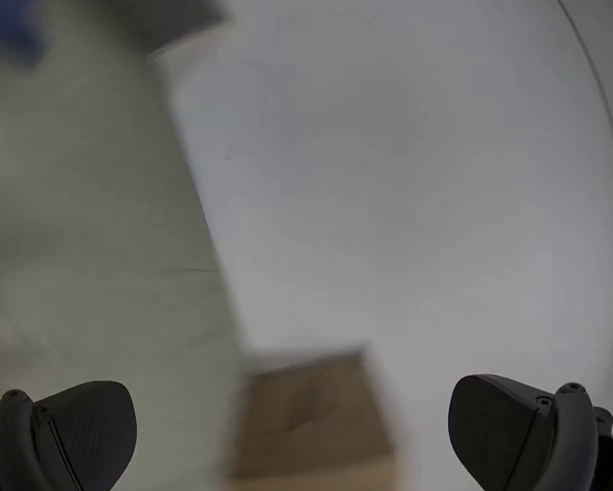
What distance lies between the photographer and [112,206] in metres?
0.46

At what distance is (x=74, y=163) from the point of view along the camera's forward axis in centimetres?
35.8

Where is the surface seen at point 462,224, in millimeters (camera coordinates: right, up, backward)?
(679, 88, -1119)

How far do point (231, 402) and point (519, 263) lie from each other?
142.4 centimetres

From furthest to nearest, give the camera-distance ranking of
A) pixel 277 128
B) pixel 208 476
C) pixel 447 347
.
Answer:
pixel 447 347
pixel 277 128
pixel 208 476

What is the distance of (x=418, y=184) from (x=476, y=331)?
2.441 feet

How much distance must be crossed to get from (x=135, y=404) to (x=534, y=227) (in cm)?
167.9

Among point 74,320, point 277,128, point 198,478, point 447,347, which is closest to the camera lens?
point 74,320

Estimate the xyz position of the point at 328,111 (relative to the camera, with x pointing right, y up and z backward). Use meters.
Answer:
(0.093, 0.538, -1.058)

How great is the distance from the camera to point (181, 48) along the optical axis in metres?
0.99

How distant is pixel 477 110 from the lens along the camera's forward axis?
1.08m

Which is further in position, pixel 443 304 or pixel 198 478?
pixel 443 304

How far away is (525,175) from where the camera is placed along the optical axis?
1.12 m

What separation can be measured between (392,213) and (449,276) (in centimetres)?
38.0

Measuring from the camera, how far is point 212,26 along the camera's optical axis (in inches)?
36.46

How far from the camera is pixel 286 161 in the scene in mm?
1068

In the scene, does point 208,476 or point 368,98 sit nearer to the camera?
point 208,476

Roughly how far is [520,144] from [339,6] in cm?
109.8

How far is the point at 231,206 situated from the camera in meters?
1.07

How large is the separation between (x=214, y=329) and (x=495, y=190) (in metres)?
1.32

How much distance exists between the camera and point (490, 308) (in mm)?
1156

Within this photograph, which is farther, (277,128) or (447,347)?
(447,347)

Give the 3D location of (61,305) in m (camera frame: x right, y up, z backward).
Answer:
(-0.329, -0.082, -0.282)
